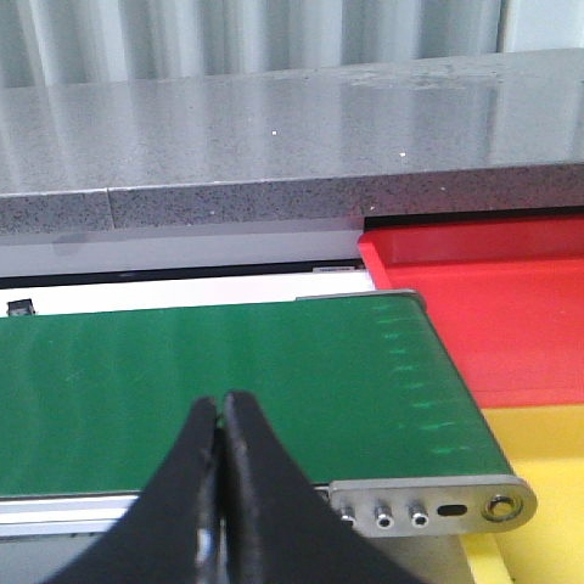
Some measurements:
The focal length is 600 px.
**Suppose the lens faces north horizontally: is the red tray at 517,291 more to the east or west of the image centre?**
East.

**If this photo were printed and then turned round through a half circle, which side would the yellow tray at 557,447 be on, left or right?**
Left.

